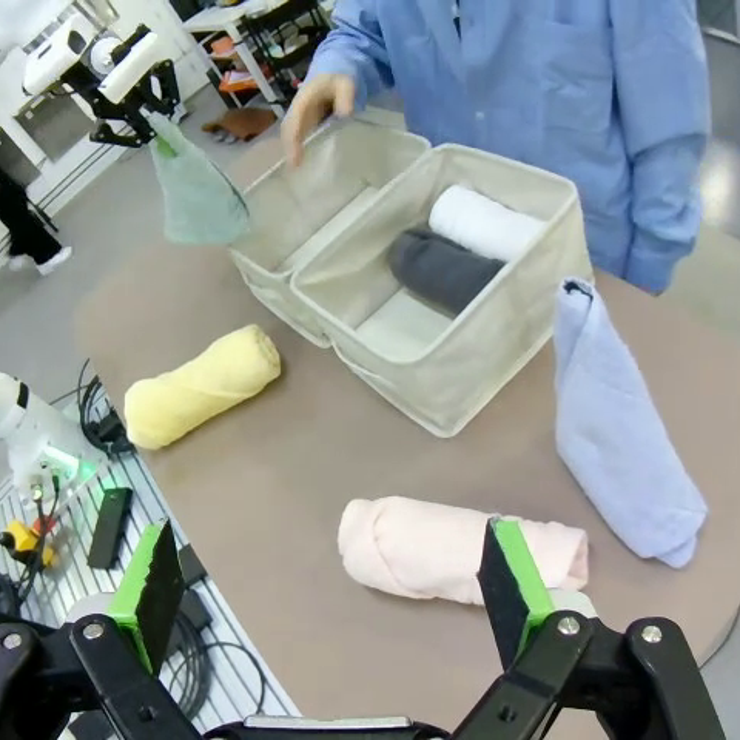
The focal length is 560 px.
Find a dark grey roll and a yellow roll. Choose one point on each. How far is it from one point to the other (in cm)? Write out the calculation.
Dark grey roll: pixel (440, 267), depth: about 63.4 cm
Yellow roll: pixel (198, 387), depth: about 71.1 cm
Gap in the image plane: about 32.8 cm
Depth gap = 71.1 - 63.4 = 7.7 cm
Total distance = sqrt(gap in the image plane^2 + depth gap^2) = sqrt(32.8^2 + 7.7^2) = 33.7 cm
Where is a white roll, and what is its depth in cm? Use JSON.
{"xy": [486, 221], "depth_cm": 61.0}
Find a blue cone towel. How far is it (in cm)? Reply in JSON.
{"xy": [618, 424], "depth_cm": 41.3}
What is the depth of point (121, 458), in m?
1.018
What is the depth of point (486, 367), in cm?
55.7
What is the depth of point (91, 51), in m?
0.451
